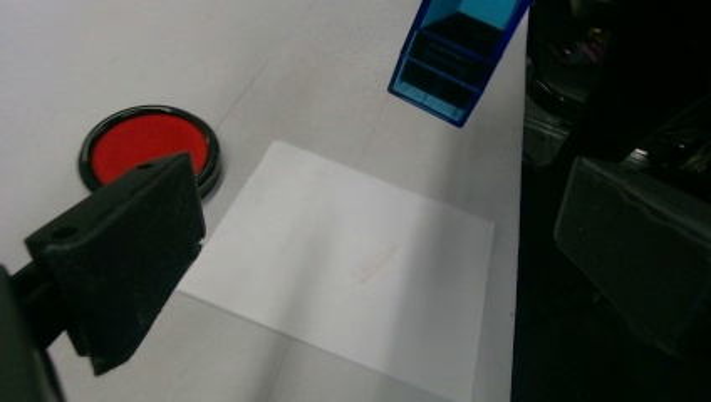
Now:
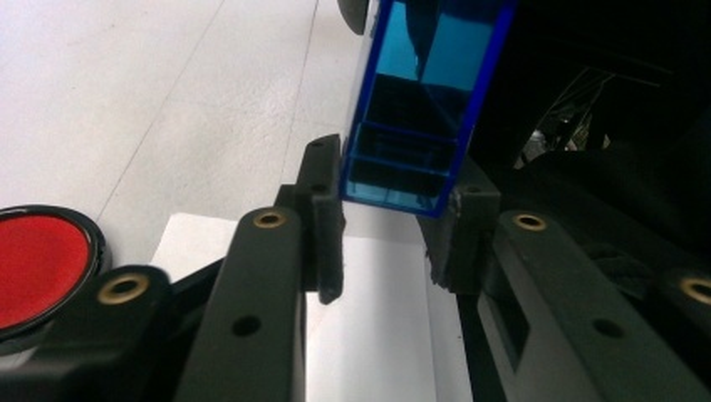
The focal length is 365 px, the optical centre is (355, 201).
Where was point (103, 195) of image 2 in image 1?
[221, 112]
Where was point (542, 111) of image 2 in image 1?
[654, 124]
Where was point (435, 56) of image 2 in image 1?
moved
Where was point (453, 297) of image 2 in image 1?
[513, 277]
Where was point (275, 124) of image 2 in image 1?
[377, 81]
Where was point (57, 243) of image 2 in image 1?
[185, 142]
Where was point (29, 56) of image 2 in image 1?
out of view
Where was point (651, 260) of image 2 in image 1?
out of view
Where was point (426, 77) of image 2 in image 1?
moved
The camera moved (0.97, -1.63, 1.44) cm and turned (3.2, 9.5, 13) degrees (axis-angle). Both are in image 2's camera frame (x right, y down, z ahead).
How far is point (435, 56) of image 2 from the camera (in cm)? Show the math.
Same point in image 1: it moved, so can't triangulate
Depth by eye ~ 8.6 cm
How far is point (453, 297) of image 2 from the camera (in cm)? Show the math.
Same point in image 1: (513, 277)
Lens distortion: small
Corrected for the turn = (513, 277) rotated by (-3.2, -9.5, -13) degrees = (461, 264)
Parallax in y = 264 - 297 = -33 px
Pixels from centre = 264 - 201 = 63 px
Depth = (focal length * move down - pixels from centre * move ahead) / parallax = (365 * (-1.63) - 63 * 1.44) / (-33) = (-594.95 - 90.72) / (-33) = -685.67 / (-33) = 20.8 cm
